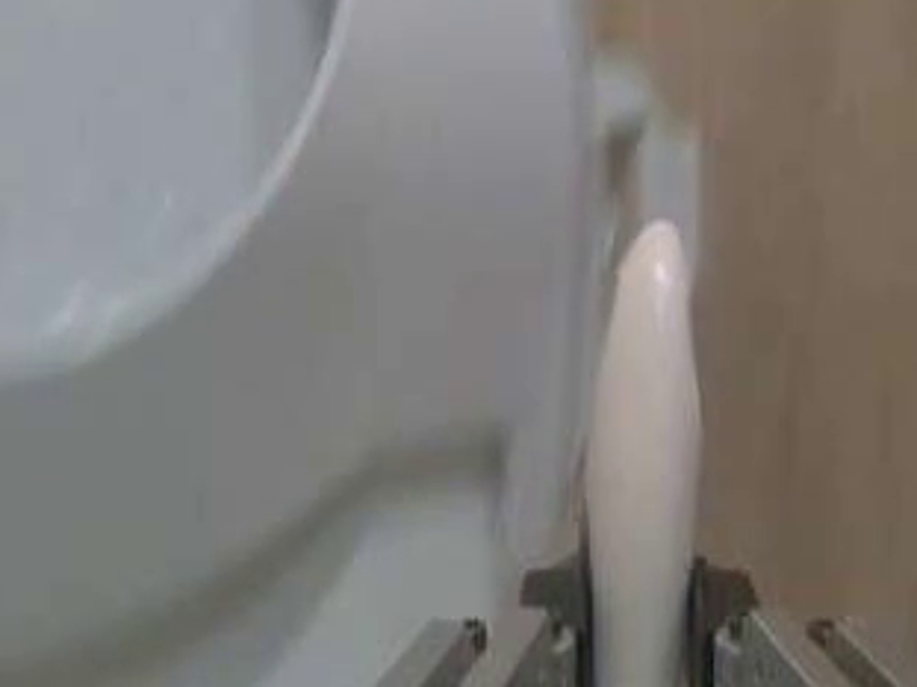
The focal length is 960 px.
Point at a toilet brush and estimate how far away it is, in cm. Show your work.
Pixel: (638, 434)
Edges: (588, 464), (700, 464)
Apparent span = 700 - 588 = 112 px
Actual span ≈ 2.1 cm
Depth = focal length · actual span / apparent span = 960 · 2.1 / 112 = 18.0 cm
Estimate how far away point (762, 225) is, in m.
0.670
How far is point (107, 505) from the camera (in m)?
0.257
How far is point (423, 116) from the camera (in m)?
0.296
